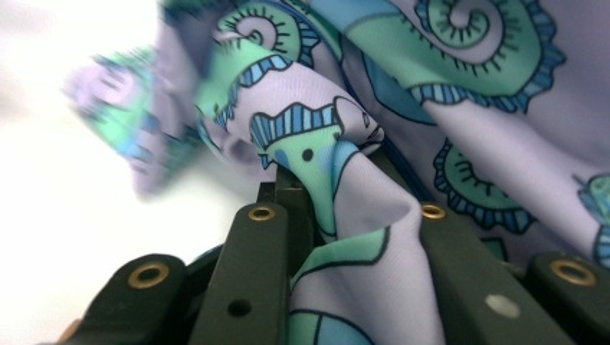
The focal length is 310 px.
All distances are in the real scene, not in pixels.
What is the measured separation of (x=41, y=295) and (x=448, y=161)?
14.6cm

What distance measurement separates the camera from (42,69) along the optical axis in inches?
7.00

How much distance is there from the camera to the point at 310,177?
84 mm

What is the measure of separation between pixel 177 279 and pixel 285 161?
42 millimetres

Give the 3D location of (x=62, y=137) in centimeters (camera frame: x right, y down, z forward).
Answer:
(-11.6, -1.7, 14.9)

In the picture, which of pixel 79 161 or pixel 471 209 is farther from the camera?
pixel 79 161

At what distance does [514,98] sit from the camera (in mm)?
82

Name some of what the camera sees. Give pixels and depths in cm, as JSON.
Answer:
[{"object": "cloth", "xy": [346, 216], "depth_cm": 8.0}]

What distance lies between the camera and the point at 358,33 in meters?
0.11

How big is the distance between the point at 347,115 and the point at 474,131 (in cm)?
3.4

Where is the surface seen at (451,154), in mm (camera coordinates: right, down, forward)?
(44, -5, 93)

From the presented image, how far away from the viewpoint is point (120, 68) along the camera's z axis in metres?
0.16

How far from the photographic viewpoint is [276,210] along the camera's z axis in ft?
0.25

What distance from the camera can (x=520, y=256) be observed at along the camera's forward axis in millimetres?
89

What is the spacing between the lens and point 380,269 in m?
0.06

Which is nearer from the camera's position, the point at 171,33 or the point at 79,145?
the point at 171,33

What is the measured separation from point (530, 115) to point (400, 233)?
0.165ft

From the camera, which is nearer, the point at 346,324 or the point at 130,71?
the point at 346,324
